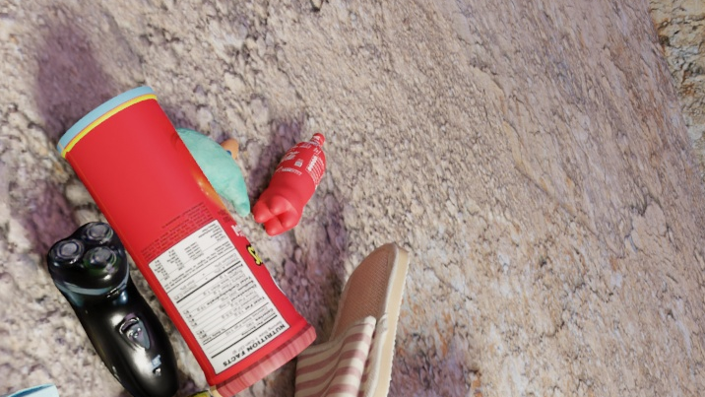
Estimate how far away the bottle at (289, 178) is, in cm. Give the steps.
Endpoints: (323, 135), (265, 231)
Actual span ~ 10.5 cm
Span in pixels = sqrt((323 - 265)**2 + (231 - 135)**2) = 112 px
Focal length ~ 900 px
Depth = focal length * actual span / span in pixels = 900 * 10.5 / 112 = 84.4 cm
